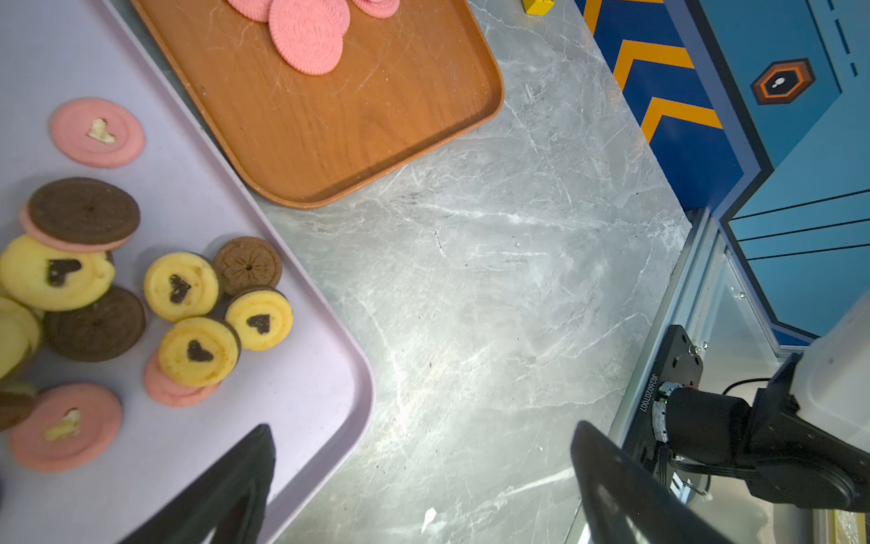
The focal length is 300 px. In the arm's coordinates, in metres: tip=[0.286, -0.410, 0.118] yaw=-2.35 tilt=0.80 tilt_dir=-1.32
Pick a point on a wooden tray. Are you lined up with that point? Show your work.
Wooden tray: at (312, 137)
Where the gripper would land, going straight down: (347, 389)
Error right in the picture ≈ -0.030 m
Error up in the picture ≈ 0.142 m
Picture right, in the arm's axes = (cos(yaw), sin(yaw)) = (cos(-2.35), sin(-2.35)) = (-0.703, -0.711)
Picture up, in the arm's axes = (-sin(yaw), cos(yaw)) = (0.711, -0.703)
Move = error right × picture right + error up × picture up = -0.030 × (-0.703, -0.711) + 0.142 × (0.711, -0.703) = (0.122, -0.078) m
Target = tip + move = (0.286, -0.410) + (0.122, -0.078) = (0.408, -0.488) m
Length of the move = √(0.122² + (-0.078)²) = 0.145 m
Lined up (within 0.02 m)? 0.145 ≥ 0.02, so no
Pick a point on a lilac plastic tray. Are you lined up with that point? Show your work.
Lilac plastic tray: at (70, 53)
Where the gripper would land, going straight down: (347, 389)
Error right in the picture ≈ -0.138 m
Error up in the picture ≈ 0.149 m
Picture right, in the arm's axes = (cos(yaw), sin(yaw)) = (cos(-2.35), sin(-2.35)) = (-0.703, -0.711)
Picture up, in the arm's axes = (-sin(yaw), cos(yaw)) = (0.711, -0.703)
Move = error right × picture right + error up × picture up = -0.138 × (-0.703, -0.711) + 0.149 × (0.711, -0.703) = (0.203, -0.007) m
Target = tip + move = (0.286, -0.410) + (0.203, -0.007) = (0.489, -0.417) m
Length of the move = √(0.203² + (-0.007)²) = 0.203 m
Lined up (within 0.02 m)? 0.203 ≥ 0.02, so no
